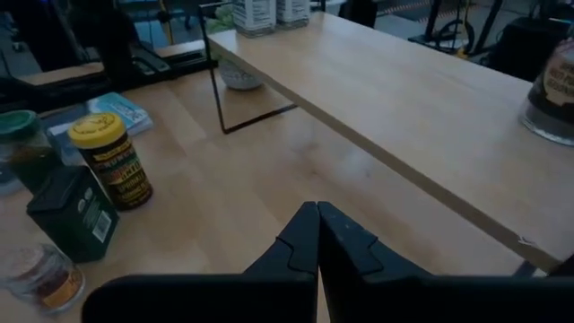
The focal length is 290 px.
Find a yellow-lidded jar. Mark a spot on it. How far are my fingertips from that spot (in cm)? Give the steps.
Where the fingertips would meet: at (318, 212), depth ≈ 10.9 cm
Yellow-lidded jar: at (96, 133), depth ≈ 27.6 cm
Ahead = object depth − fingertip depth = 27.6 − 10.9 = 16.7 cm
Right of the fingertips ≈ -19.5 cm
Down from the fingertips ≈ -4.7 cm
Total distance = √(ahead² + right² + down²) = √(16.7² + (-19.5)² + (-4.7)²) = 26.1 cm
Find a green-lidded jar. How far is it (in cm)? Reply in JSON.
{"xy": [29, 155], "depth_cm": 29.7}
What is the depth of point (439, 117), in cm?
23.7
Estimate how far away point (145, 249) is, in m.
0.305
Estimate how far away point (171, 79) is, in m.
0.599
